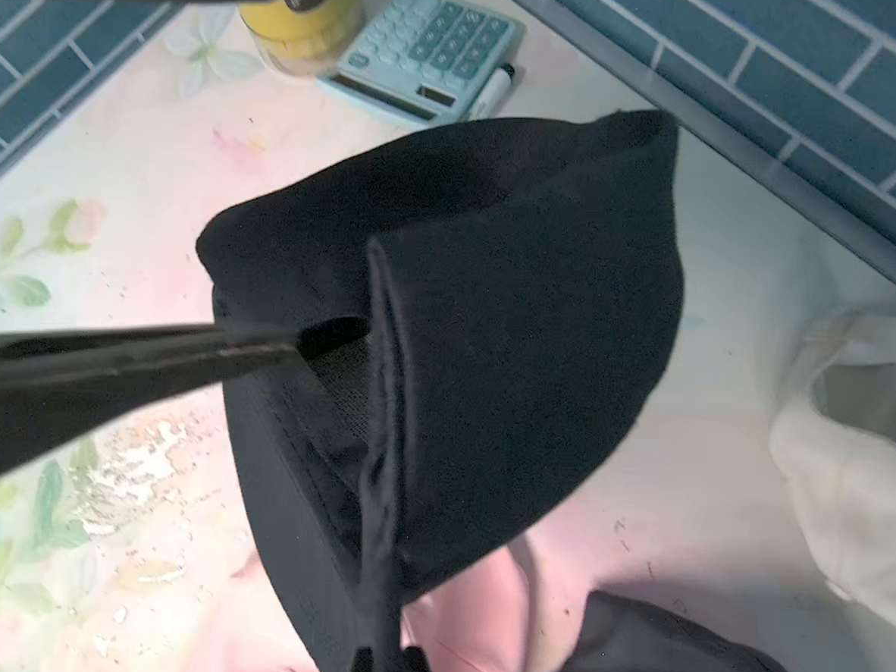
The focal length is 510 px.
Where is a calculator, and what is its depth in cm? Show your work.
Position in the image: (415, 67)
Edges: (379, 114), (461, 1)
Size in pixels = sqrt((461 - 379)^2 + (114 - 1)^2) = 140 px
Actual size ≈ 12.2 cm
Distance = focal length * actual size / size in pixels = 510 * 12.2 / 140 = 44.4 cm
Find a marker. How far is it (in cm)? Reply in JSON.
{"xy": [501, 77], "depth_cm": 42.2}
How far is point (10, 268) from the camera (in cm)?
50.2
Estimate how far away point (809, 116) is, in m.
0.356
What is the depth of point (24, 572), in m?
0.421
